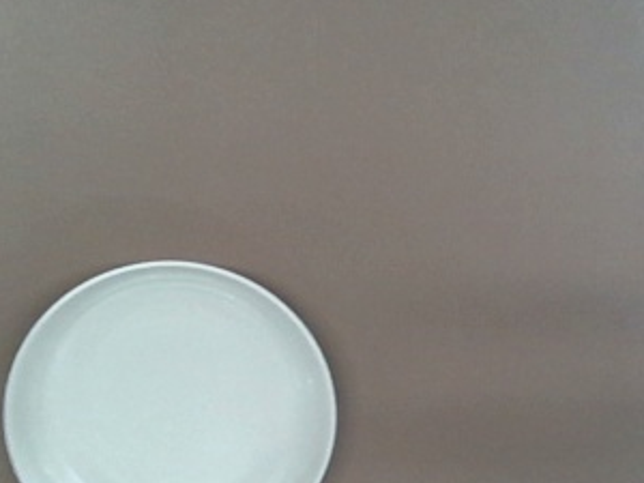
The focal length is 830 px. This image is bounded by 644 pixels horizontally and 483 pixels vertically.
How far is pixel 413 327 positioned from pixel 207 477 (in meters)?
0.16

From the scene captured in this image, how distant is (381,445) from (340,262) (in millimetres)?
125

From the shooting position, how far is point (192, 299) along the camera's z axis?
0.51 m

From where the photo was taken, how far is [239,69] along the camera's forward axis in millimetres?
501

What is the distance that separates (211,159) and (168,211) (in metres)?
0.04

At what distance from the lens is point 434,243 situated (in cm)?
52.3

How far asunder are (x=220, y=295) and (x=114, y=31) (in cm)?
16.6

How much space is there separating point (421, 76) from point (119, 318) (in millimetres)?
236

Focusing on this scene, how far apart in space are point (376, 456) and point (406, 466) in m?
0.02

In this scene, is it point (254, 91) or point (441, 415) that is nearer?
point (254, 91)

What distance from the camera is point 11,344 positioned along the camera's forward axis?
1.689 ft

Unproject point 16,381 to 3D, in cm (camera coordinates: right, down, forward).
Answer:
(-18.2, 8.3, 49.3)

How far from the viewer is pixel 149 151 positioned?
504mm

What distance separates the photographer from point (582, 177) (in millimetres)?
523

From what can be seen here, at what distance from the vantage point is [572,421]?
546 millimetres

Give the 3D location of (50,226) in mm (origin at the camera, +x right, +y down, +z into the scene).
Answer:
(-163, -8, 506)

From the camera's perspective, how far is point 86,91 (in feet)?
1.63

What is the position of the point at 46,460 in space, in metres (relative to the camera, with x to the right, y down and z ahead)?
(-0.172, 0.137, 0.512)

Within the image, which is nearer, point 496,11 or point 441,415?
point 496,11

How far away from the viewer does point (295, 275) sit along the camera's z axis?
520mm
